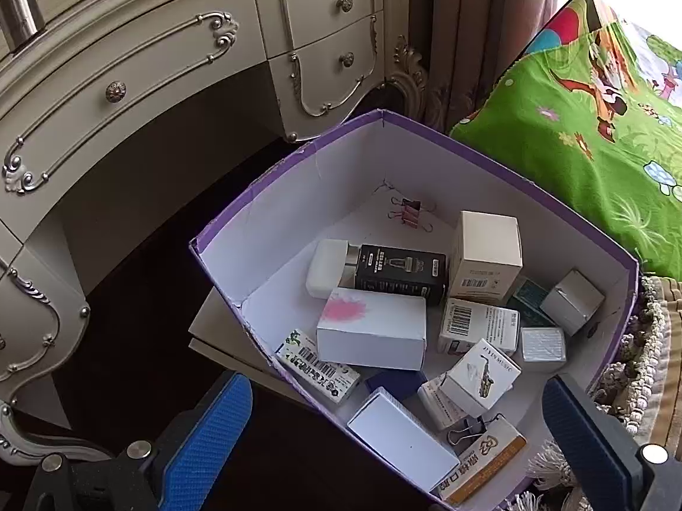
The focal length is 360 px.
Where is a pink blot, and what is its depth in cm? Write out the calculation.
Pixel: (346, 310)
Edge pixels: (324, 307), (365, 313)
Span in the image = sqrt((365 - 324)^2 + (313 - 307)^2) = 41 px
Physical span ≈ 3.6 cm
Distance = focal length * physical span / span in the image = 360 * 3.6 / 41 = 31.6 cm
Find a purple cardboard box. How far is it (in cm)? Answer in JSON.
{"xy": [261, 210], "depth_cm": 31.6}
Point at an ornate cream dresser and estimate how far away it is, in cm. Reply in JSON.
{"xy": [137, 57], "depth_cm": 30.5}
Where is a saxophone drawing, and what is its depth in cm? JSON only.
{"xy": [485, 377], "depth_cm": 24.3}
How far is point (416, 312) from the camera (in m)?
0.31
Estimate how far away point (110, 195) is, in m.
0.74
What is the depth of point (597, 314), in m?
0.30
